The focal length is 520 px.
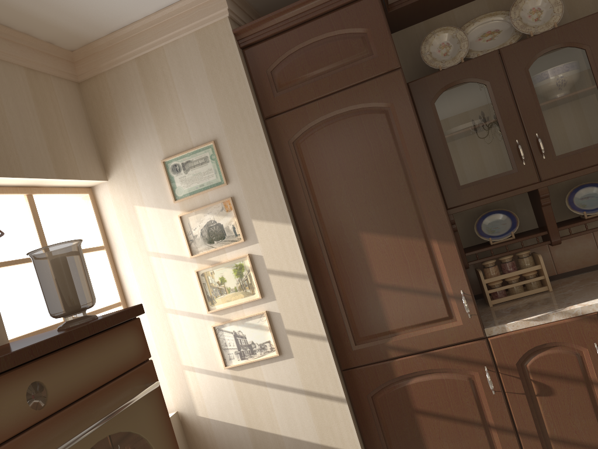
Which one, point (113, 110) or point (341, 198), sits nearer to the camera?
point (341, 198)

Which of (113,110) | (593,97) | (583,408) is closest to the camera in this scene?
(583,408)

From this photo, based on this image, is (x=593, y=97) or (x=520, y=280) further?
(x=520, y=280)

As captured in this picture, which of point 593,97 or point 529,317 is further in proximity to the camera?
point 593,97

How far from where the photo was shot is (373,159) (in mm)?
2103

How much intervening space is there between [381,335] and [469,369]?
1.20 ft

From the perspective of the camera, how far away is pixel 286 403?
2.22m

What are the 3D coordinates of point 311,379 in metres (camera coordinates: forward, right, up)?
(2.19, 0.05, -0.65)

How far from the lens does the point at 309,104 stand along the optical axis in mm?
2155

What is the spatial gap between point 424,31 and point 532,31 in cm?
52

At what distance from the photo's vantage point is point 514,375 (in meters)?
2.01

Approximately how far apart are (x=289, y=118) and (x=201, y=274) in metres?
0.78

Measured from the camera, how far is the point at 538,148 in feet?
7.24

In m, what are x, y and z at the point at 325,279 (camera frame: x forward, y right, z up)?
(2.18, 0.11, -0.23)

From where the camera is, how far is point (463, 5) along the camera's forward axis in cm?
254

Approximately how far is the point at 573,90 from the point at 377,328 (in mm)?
1287

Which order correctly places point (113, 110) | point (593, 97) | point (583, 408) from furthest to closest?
point (113, 110)
point (593, 97)
point (583, 408)

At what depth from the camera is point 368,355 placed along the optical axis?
2152 mm

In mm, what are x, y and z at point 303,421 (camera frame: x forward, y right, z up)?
(2205, 21, -837)

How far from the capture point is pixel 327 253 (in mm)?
2181

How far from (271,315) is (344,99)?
0.96 meters

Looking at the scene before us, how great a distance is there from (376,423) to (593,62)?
5.71ft

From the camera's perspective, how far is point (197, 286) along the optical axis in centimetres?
230
